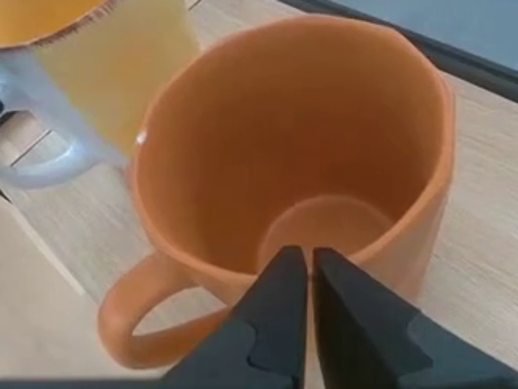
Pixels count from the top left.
sideways and vertical correction to aim the gripper at the mug at (74,28)?
A. 0.081m to the left and 0.044m up B. 0.081m to the right and 0.044m down C. 0.081m to the left and 0.044m down D. 0.081m to the right and 0.044m up
Answer: A
Is the gripper going to be short of the mug at (74,28) even after moving 0.2m in the direction it points?
A. Yes B. No
Answer: B
